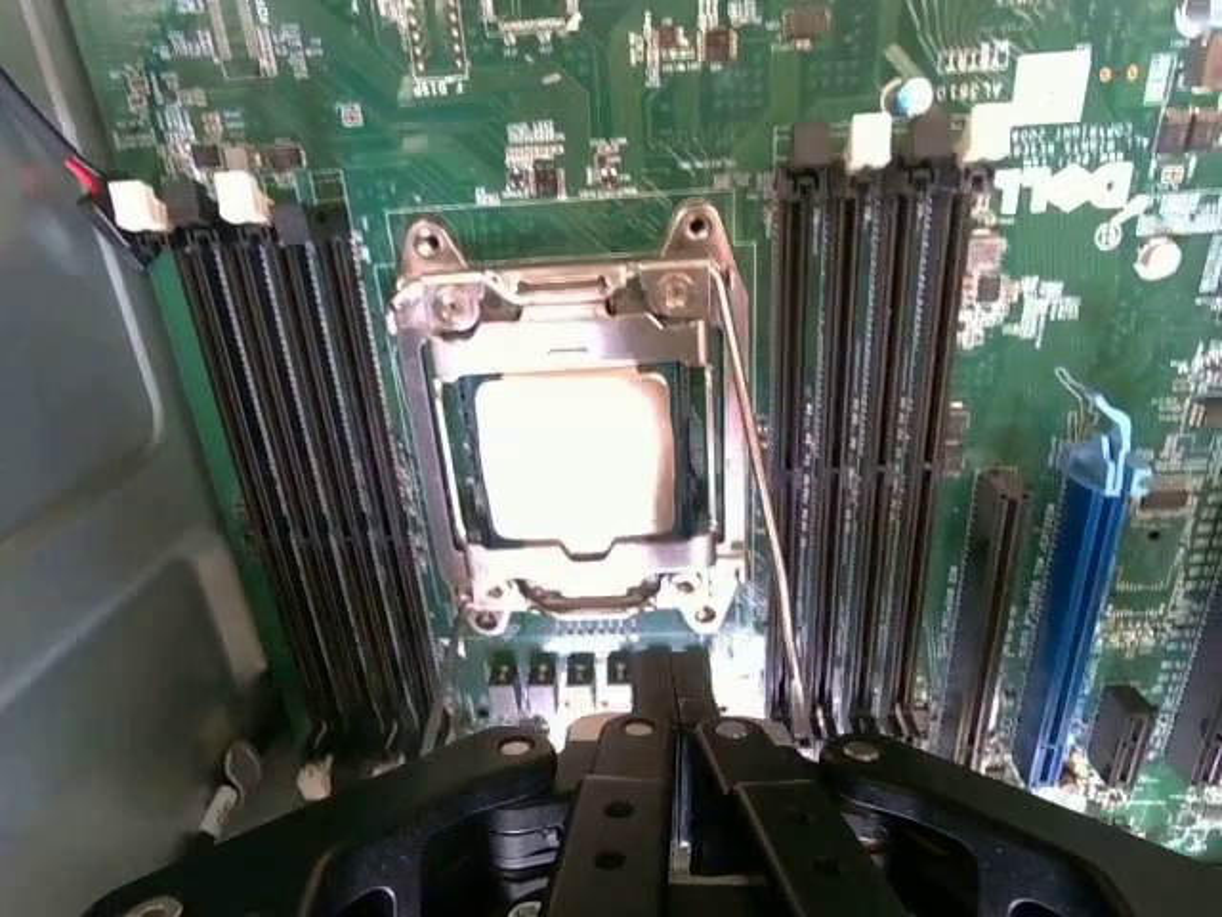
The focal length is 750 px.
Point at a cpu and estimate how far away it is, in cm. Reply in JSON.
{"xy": [573, 453], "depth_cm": 16.8}
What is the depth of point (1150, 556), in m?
0.182
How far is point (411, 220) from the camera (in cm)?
15.7
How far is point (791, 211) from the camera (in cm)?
14.8
